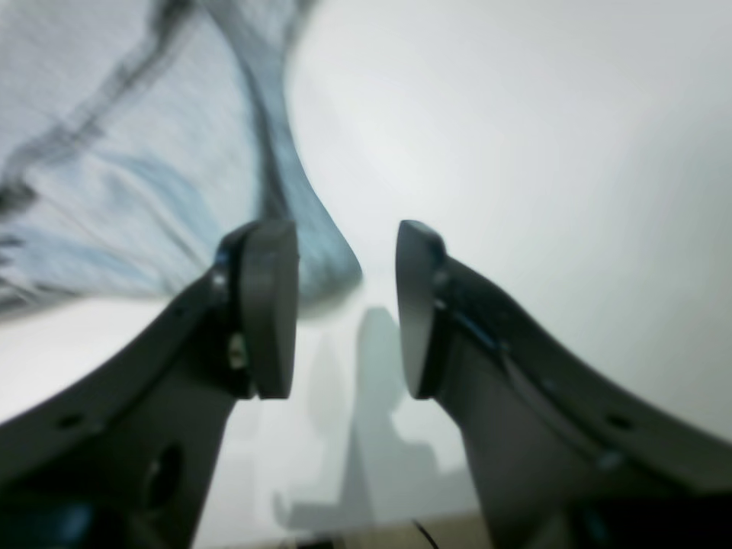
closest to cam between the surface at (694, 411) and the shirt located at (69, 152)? The surface at (694, 411)
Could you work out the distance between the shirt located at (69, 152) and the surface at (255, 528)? 22.7 cm
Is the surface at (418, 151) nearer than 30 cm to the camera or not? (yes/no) Yes
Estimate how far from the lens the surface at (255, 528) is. 20.6 cm
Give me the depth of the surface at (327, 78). 21.4 cm
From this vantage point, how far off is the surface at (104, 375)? 6.6 cm
